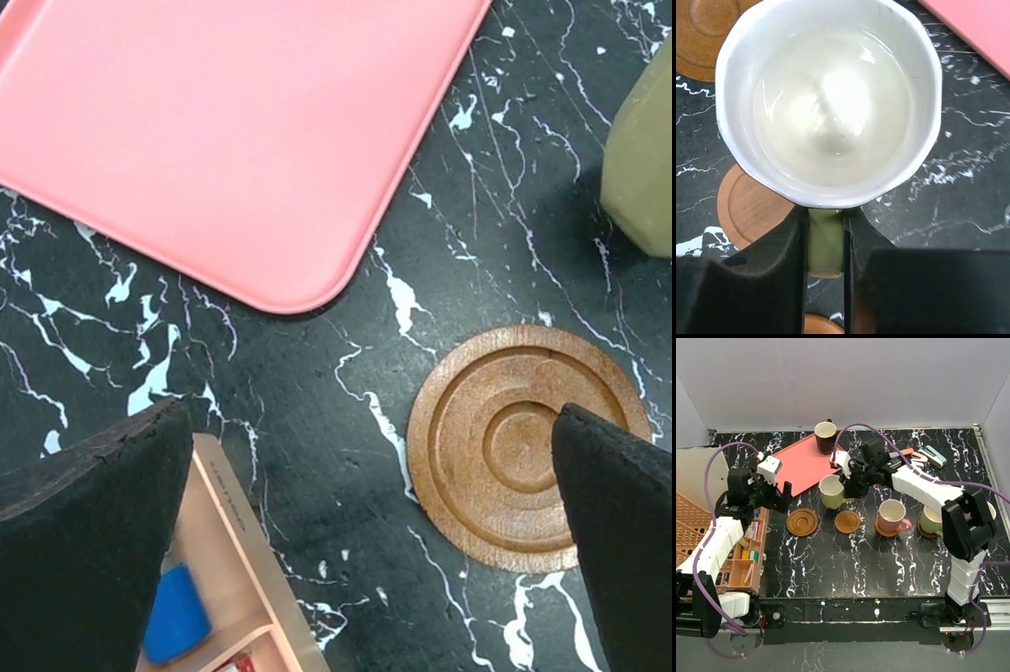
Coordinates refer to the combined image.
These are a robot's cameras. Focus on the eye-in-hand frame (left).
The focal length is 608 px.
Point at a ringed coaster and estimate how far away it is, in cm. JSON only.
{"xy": [525, 445], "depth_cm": 27.4}
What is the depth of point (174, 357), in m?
0.286
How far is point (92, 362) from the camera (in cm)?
28.6
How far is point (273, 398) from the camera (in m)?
0.283
